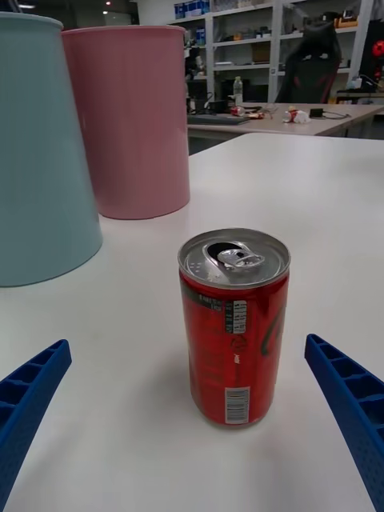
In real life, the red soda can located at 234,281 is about 4.3 inches long.
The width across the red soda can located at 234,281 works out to 1.8 inches.
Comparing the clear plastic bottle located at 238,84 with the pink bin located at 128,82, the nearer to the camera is the pink bin.
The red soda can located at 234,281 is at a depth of 5.1 inches.
